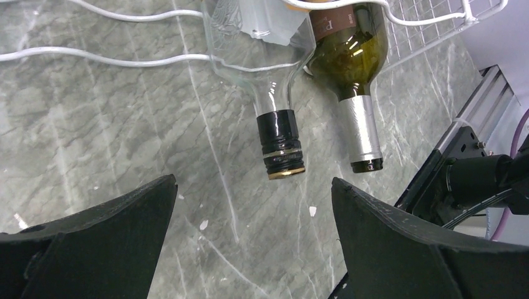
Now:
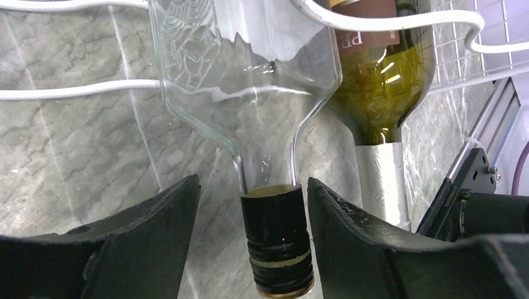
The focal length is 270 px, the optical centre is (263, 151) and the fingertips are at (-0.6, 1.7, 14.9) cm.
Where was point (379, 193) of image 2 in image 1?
[356, 131]
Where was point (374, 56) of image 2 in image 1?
[343, 38]
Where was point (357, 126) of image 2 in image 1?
[338, 85]
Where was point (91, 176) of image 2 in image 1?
[167, 114]
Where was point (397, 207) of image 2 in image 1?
[368, 140]
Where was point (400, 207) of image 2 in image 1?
[371, 140]
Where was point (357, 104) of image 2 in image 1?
[338, 73]
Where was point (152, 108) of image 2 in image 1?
[201, 77]
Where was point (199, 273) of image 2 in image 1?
[231, 185]
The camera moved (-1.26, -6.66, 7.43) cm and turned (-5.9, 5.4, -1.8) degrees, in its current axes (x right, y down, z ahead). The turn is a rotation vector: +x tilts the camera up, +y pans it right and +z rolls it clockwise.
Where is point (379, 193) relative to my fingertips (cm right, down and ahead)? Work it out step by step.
In image 1: (356, 131)
Lens distortion: small
With the camera's turn undone = (356, 131) rotated by (5.9, -5.4, 1.8) degrees = (330, 106)
Shift in y = 106 - 193 = -87 px
Pixels from centre = 106 - 151 = -45 px
Depth = (focal length * move down - pixels from centre * move ahead) / shift = (270 * (-6.66) - (-45) * 7.43) / (-87) = (-1798.2 - (-334.35)) / (-87) = -1463.85 / (-87) = 16.8 cm
Right of the camera = (x - centre x) * depth / focal length = (379 - 263) * 16.8 / 270 = 7.2 cm
Down from the camera = (y - centre y) * depth / focal length = (193 - 151) * 16.8 / 270 = 2.6 cm
Offset = (right, down, depth) - fingertips = (7.2, 2.6, 16.8) - (-0.6, 1.7, 14.9) = (7.8, 0.9, 1.9) cm
Between the fingers? no
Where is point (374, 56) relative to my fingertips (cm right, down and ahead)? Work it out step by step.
In image 1: (343, 38)
Lens distortion: small
With the camera's turn undone = (343, 38) rotated by (5.9, -5.4, 1.8) degrees = (323, 9)
Shift in x = 323 - 374 = -51 px
Pixels from centre = 323 - 263 = 60 px
Depth = (focal length * move right - pixels from centre * move ahead) / shift = (270 * (-1.26) - 60 * 7.43) / (-51) = (-340.2 - 445.8) / (-51) = -786 / (-51) = 15.4 cm
Right of the camera = (x - centre x) * depth / focal length = (374 - 263) * 15.4 / 270 = 6.3 cm
Down from the camera = (y - centre y) * depth / focal length = (56 - 151) * 15.4 / 270 = -5.4 cm
Offset = (right, down, depth) - fingertips = (6.3, -5.4, 15.4) - (-0.6, 1.7, 14.9) = (6.9, -7.1, 0.5) cm
Between the fingers? no
